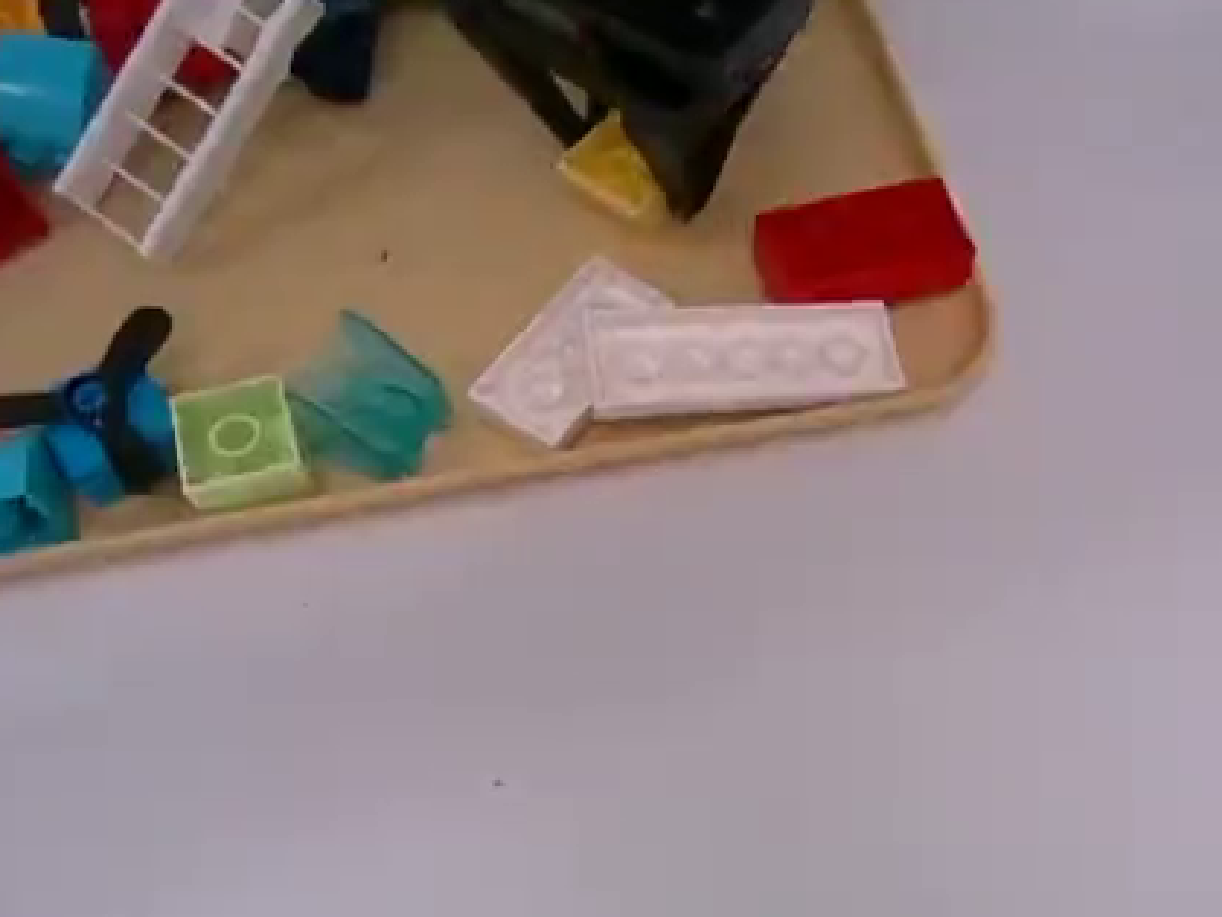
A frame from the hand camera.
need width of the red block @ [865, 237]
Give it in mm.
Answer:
About 36 millimeters across.
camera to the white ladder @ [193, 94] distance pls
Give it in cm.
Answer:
About 36.7 centimeters.
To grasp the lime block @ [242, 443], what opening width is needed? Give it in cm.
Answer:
3.3 centimeters, roughly.
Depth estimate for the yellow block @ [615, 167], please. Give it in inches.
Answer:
It's roughly 14.6 inches from the lens.
